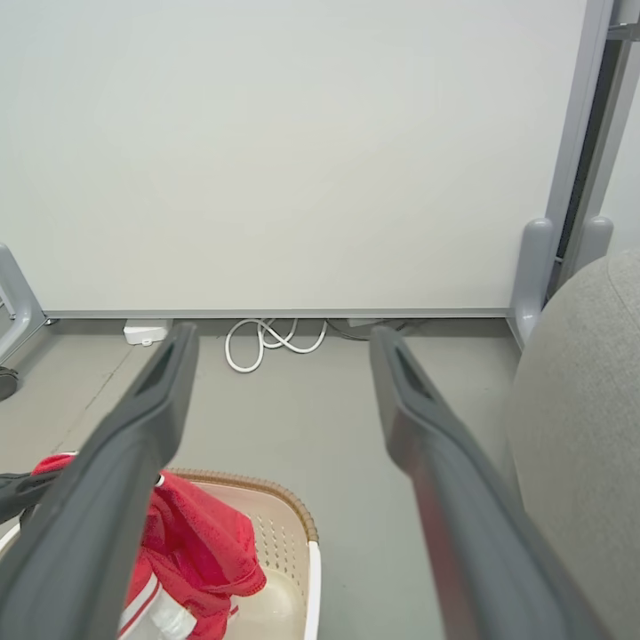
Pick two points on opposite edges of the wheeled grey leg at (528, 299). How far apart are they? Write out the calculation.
Real span ≈ 20.6 cm
Opposite edges: (520, 346), (543, 218)
Apparent span = √((543 − 520)² + (346 − 218)²) = 130 px
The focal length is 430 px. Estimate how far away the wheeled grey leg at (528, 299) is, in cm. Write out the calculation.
Depth = focal length × real span / apparent span = 430 × 20.6 / 130 = 68.1 cm
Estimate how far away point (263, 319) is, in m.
0.92
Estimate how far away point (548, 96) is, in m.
0.54
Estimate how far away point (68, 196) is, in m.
0.74
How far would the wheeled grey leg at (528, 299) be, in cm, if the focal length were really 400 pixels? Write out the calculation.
Depth = focal length × real span / apparent span = 400 × 20.6 / 130 = 63.4 cm
